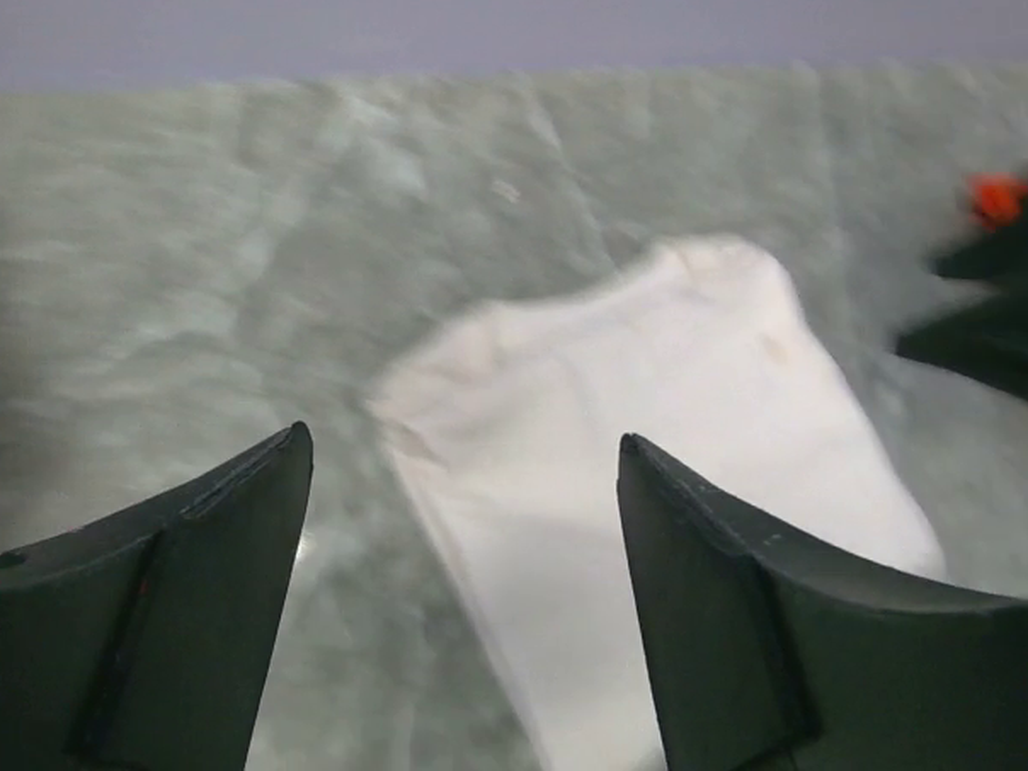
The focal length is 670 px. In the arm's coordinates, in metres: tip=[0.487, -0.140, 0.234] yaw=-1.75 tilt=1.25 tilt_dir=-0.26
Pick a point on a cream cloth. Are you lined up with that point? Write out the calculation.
Cream cloth: at (693, 354)
Where the gripper would land if lowered straight down: (388, 541)
Gap right in the image ≈ 0.183 m
Gap up in the image ≈ 0.119 m
Image right, in the arm's axes = (cos(yaw), sin(yaw)) = (cos(-1.75), sin(-1.75)) = (-0.178, -0.984)
Image up, in the arm's axes = (-sin(yaw), cos(yaw)) = (0.984, -0.178)
Move = gap right × image right + gap up × image up = 0.183 × (-0.178, -0.984) + 0.119 × (0.984, -0.178) = (0.085, -0.201) m
Target = tip + move = (0.487, -0.140) + (0.085, -0.201) = (0.572, -0.341) m
Distance to move = √(0.085² + (-0.201)²) = 0.218 m
Lined up (within 0.02 m)? 0.218 ≥ 0.02, so no
